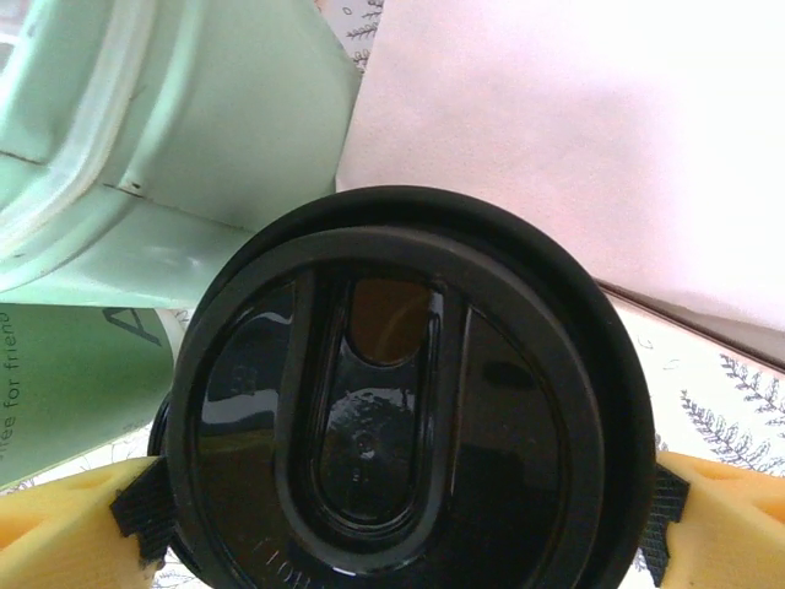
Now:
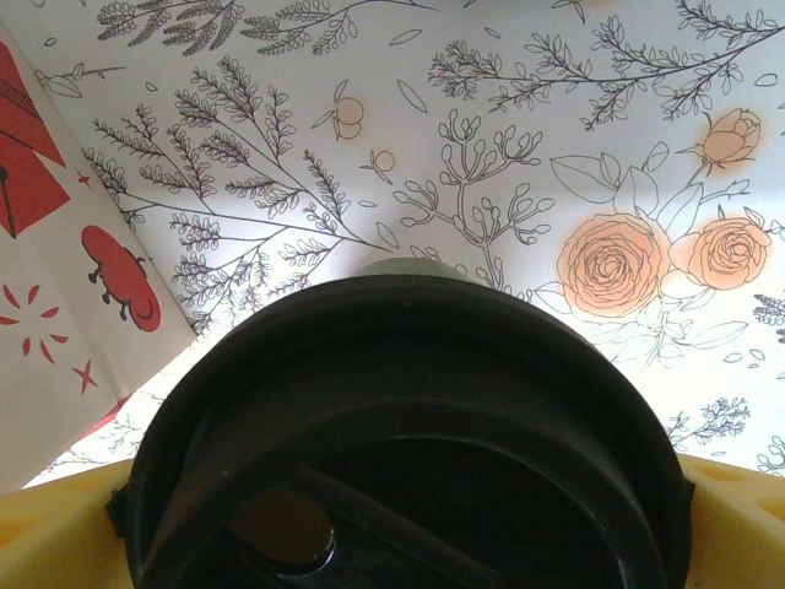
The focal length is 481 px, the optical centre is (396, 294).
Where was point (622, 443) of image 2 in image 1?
on the gripper
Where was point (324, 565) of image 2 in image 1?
moved
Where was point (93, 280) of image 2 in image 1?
out of view
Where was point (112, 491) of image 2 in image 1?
on the gripper
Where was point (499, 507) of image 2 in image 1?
moved
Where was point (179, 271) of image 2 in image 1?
out of view
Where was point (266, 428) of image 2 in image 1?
on the gripper
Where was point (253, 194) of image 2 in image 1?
out of view
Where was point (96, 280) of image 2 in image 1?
out of view
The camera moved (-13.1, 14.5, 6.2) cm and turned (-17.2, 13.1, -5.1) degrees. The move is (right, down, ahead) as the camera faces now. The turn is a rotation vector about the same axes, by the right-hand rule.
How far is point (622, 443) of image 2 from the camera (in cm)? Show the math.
Same point in image 1: it moves with the camera, so can't triangulate
Estimated depth: about 6.8 cm
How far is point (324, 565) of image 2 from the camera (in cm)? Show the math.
Same point in image 1: it moved, so can't triangulate
Estimated depth: about 6.8 cm
